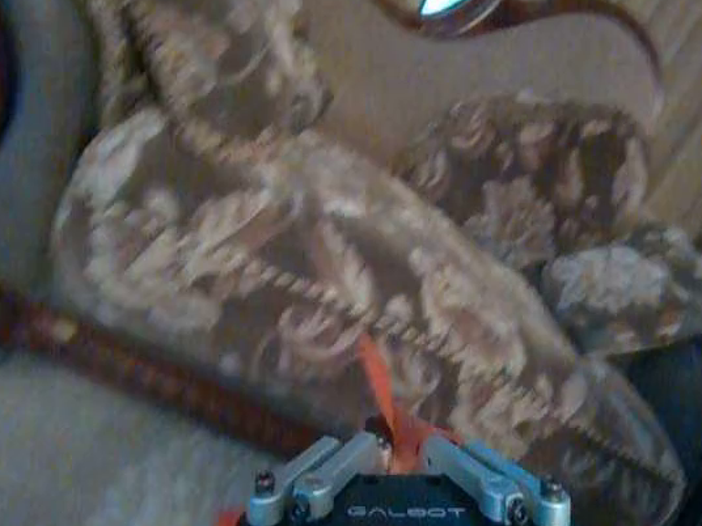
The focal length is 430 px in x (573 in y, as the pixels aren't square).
By my estimate, point (624, 189) is 137.7 centimetres from the camera.
Between point (110, 449) and point (676, 38), the more distant from the lens is point (676, 38).
Of point (428, 247) and point (356, 246), the more distant from the viewpoint is point (428, 247).
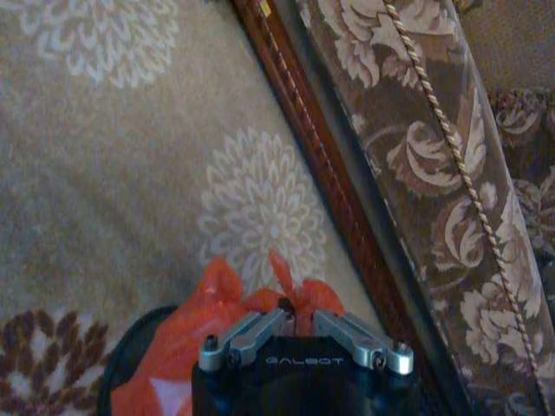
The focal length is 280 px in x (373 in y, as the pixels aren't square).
By my estimate, point (244, 115) is 76.6 centimetres from the camera.
Between point (18, 332) and point (471, 24), the more distant from the lens is point (471, 24).
